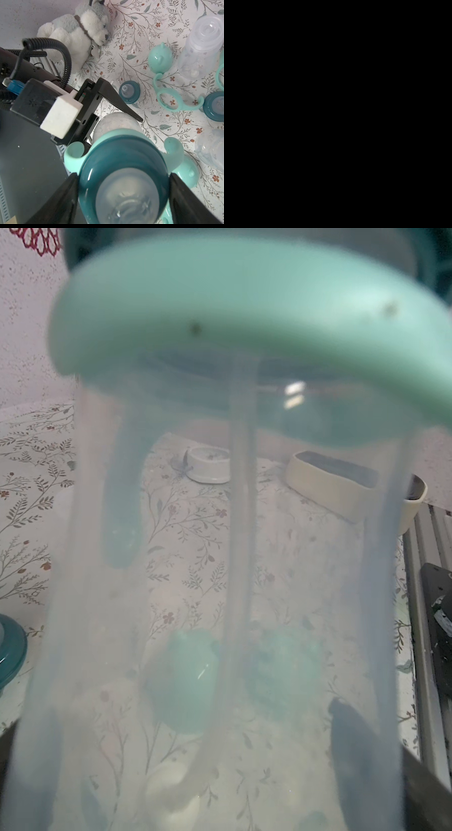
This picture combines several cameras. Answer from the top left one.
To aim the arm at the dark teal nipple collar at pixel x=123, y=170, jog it 0.0 cm left and 2.3 cm up.
